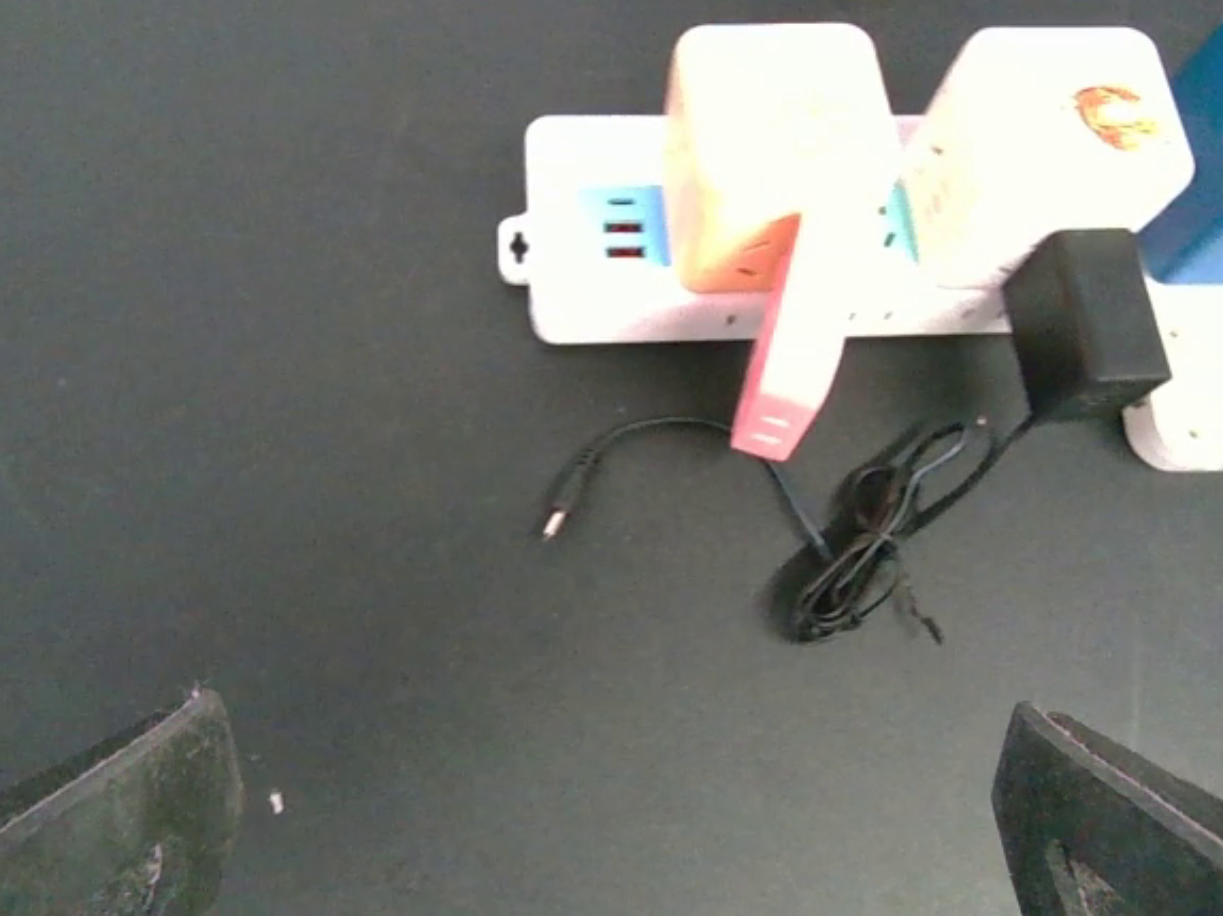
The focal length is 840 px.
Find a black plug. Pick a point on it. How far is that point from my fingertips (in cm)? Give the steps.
Where the fingertips would meet: at (618, 757), depth: about 9.6 cm
Black plug: at (1077, 301), depth: about 22.7 cm
Forward = object depth - fingertip depth = 22.7 - 9.6 = 13.1 cm
Right of the fingertips: about 12.6 cm
Down from the fingertips: about -7.9 cm
Distance = sqrt(forward^2 + right^2 + down^2) = sqrt(13.1^2 + 12.6^2 + (-7.9)^2) = 19.8 cm
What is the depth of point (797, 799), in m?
0.243
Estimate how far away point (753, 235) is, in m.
0.227
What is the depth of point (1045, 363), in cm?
23.8
